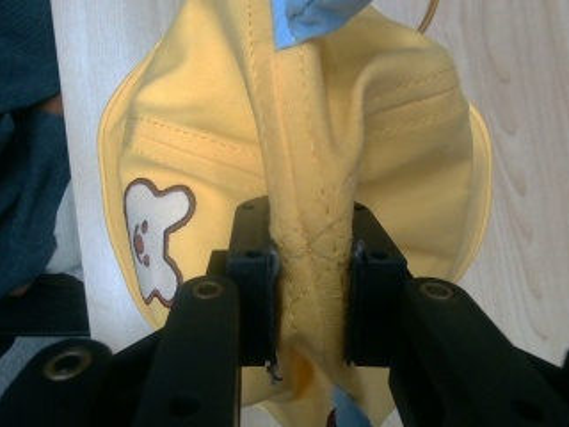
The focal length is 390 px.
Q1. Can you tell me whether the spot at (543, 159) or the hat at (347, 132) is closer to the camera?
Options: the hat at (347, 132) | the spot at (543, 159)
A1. the hat at (347, 132)

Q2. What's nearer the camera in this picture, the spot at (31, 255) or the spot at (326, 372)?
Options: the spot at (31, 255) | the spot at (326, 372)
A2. the spot at (326, 372)

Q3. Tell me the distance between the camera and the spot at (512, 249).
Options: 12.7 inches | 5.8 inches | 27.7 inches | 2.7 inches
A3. 12.7 inches

